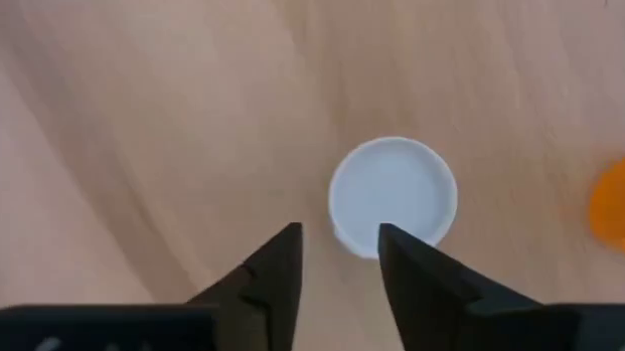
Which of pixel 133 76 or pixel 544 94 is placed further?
pixel 133 76

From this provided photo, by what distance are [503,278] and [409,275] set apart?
75 mm

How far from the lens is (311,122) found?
123 mm

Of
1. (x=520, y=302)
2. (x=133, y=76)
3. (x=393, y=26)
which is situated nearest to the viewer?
(x=520, y=302)

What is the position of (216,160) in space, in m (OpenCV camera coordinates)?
(-0.050, -0.008, 0.172)

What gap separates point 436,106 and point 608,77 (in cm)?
6.0

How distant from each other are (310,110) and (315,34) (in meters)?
0.027

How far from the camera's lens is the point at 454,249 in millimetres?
129

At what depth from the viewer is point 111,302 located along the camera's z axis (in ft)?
0.631

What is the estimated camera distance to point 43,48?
16.9cm

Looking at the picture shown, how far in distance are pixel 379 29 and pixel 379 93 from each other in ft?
0.072

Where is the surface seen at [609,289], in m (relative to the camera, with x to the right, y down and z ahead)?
(0.118, 0.045, 0.128)

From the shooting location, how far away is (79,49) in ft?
0.550

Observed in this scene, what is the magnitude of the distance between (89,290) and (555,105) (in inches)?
9.89

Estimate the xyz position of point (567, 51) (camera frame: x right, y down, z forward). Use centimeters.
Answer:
(8.9, -4.3, 11.4)

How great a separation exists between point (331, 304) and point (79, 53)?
0.177 meters

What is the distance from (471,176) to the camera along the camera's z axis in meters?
0.123

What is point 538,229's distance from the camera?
0.411 feet

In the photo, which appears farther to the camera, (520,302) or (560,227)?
(560,227)

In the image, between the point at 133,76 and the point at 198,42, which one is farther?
the point at 133,76

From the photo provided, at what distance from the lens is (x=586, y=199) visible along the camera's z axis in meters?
0.122

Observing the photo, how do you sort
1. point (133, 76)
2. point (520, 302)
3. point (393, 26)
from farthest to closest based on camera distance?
point (133, 76) > point (393, 26) > point (520, 302)

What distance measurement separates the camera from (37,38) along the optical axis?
168 mm
